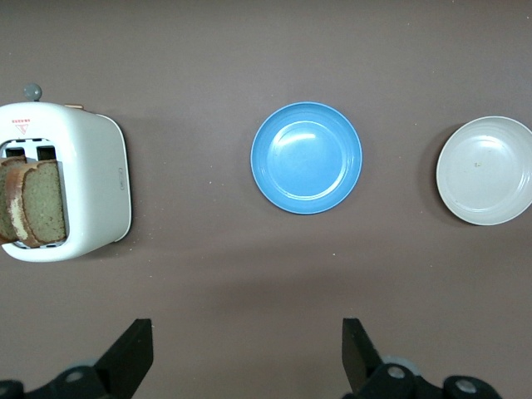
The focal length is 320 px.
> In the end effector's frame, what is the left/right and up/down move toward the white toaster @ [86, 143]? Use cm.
Move 25 cm to the left and 12 cm up to align with the white toaster @ [86, 143].
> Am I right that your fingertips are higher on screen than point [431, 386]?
Yes.
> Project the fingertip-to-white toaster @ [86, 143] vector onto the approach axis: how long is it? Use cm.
30 cm along the approach axis.
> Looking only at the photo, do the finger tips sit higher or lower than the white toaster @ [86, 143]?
In the photo, the finger tips appear lower than the white toaster @ [86, 143].
